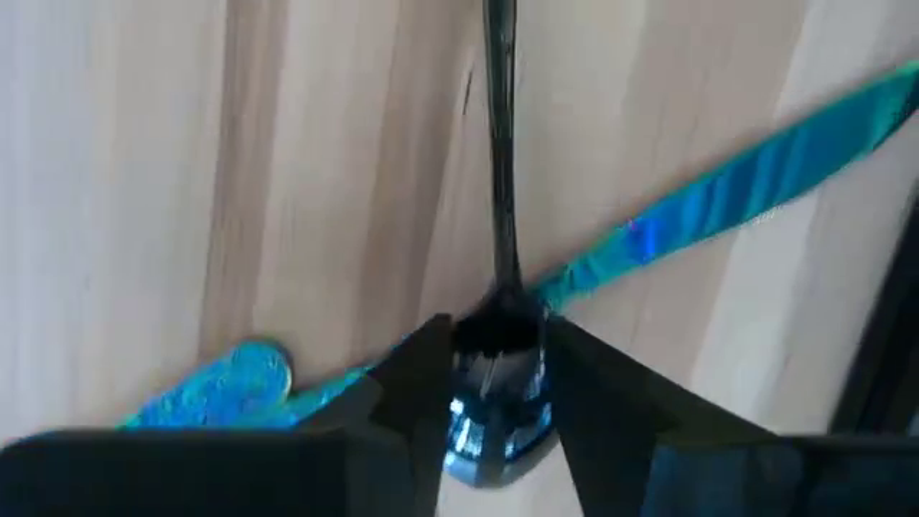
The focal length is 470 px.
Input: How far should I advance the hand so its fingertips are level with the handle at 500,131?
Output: Along the tool axis, the handle at 500,131 sits beyond the tool tip by 0.023 m.
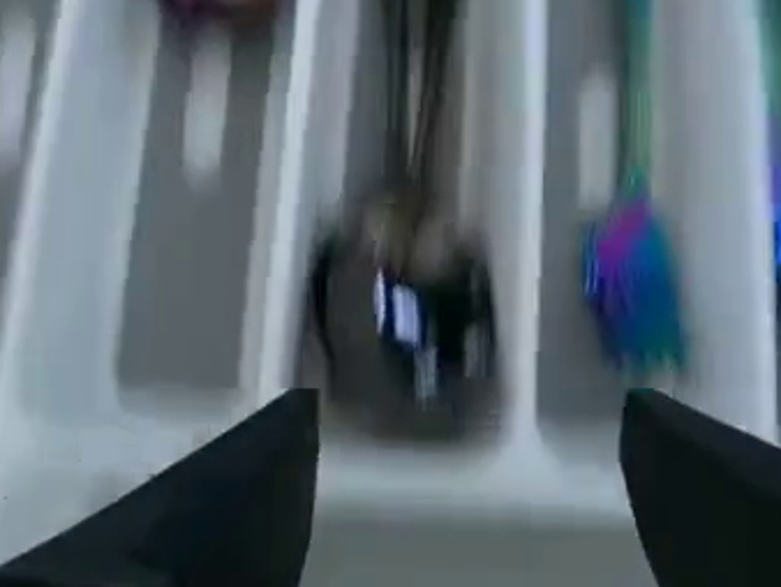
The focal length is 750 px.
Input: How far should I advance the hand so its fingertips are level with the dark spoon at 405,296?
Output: Along the tool axis, the dark spoon at 405,296 sits beyond the tool tip by 0.083 m.
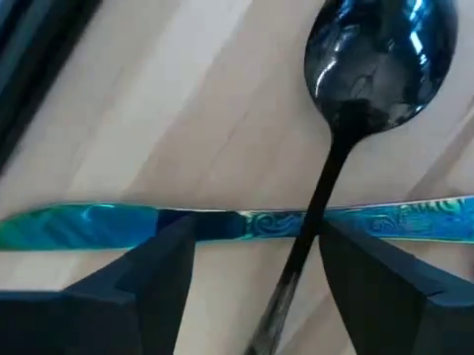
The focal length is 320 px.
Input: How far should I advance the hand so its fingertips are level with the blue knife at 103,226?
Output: Along the tool axis, the blue knife at 103,226 sits beyond the tool tip by 0.022 m.
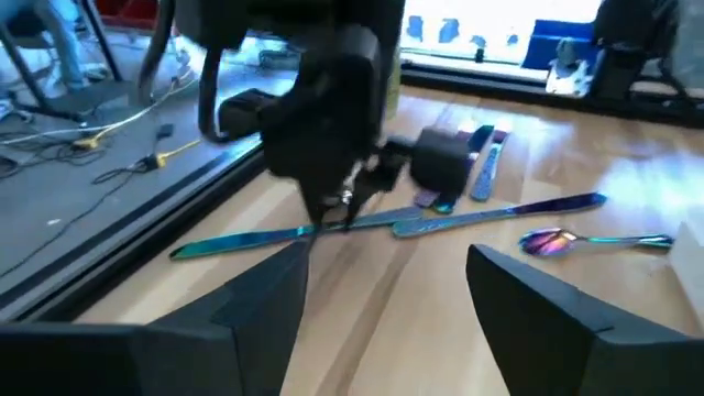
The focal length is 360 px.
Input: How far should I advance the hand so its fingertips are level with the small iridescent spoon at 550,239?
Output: Along the tool axis, the small iridescent spoon at 550,239 sits beyond the tool tip by 0.185 m.
